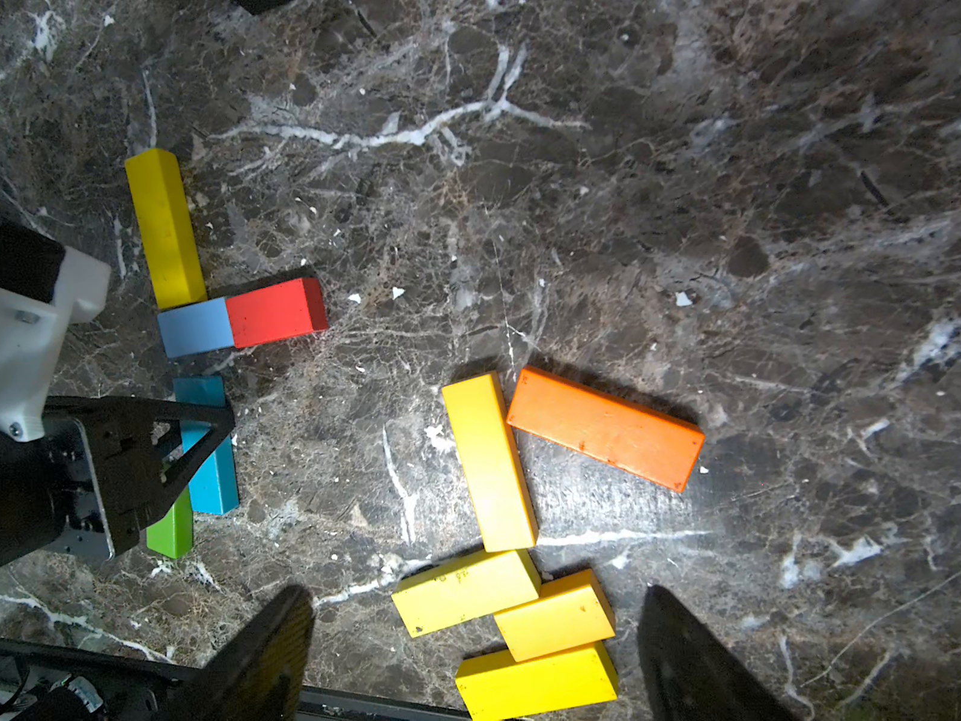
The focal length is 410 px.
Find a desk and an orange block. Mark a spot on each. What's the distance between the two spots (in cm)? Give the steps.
Desk: pixel (773, 249), depth ≈ 17.5 cm
Orange block: pixel (606, 428), depth ≈ 19.4 cm
Offset in the image plane ≈ 10.0 cm
Depth offset = 19.4 − 17.5 = 1.9 cm
Distance = √(offset in the image plane² + depth offset²) = √(10.0² + 1.9²) = 10.2 cm
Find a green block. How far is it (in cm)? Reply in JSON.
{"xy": [170, 536], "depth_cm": 29.2}
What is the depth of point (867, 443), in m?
0.176
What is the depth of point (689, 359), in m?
0.192
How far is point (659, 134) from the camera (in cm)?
18.1
